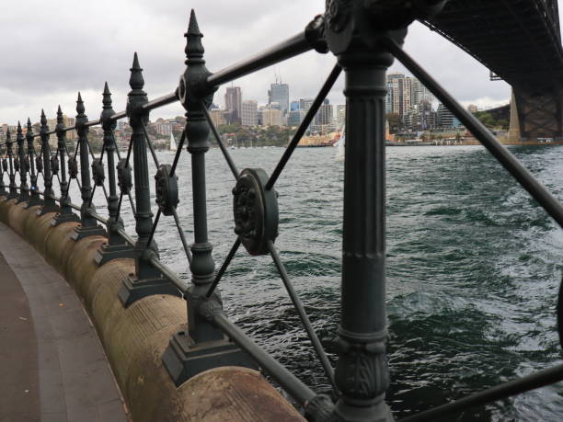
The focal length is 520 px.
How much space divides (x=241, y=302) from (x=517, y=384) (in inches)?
409

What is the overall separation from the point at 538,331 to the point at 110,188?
317 inches

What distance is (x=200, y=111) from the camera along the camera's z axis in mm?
2611

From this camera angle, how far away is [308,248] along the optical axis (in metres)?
16.7

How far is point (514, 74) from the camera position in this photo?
51.5m

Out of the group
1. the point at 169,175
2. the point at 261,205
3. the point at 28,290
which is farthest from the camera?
the point at 28,290

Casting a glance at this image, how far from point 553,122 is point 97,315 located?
7384 cm

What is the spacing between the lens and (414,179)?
124ft

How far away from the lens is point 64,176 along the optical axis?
24.3ft

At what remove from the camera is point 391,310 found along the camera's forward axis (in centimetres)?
1048

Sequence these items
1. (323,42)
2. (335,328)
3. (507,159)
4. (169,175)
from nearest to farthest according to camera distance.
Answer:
1. (507,159)
2. (323,42)
3. (169,175)
4. (335,328)

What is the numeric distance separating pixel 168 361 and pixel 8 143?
10.7 meters

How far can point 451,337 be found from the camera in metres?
9.18

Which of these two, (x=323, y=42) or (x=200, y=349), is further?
(x=200, y=349)

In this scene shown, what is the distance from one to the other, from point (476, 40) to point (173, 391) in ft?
133

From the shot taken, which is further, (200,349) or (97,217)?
(97,217)

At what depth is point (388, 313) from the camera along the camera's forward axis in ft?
34.3

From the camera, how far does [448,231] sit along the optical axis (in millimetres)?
18547

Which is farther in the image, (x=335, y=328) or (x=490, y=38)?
(x=490, y=38)

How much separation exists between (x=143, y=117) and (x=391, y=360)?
620cm

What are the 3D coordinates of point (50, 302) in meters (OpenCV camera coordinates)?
(-2.24, 0.88, 5.05)

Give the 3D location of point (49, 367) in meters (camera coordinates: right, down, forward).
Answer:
(-1.61, 1.08, 3.62)

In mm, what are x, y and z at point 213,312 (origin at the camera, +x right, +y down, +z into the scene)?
(-330, 495, 2557)
